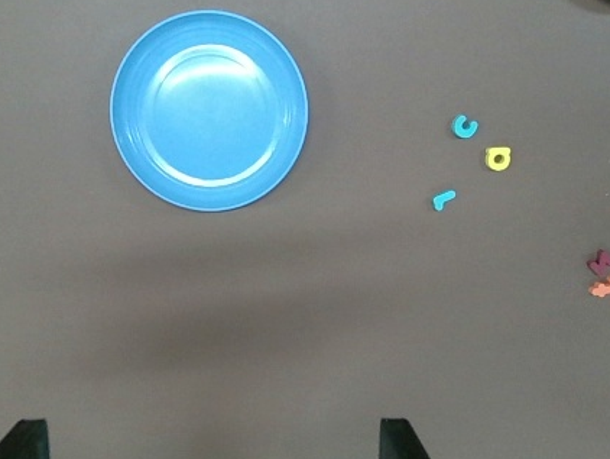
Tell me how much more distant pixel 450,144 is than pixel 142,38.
about 92 millimeters
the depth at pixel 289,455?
about 674 millimeters
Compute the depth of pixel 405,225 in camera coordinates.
about 632 millimeters
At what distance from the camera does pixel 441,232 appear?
about 640 millimeters
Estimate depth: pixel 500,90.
about 615 millimeters
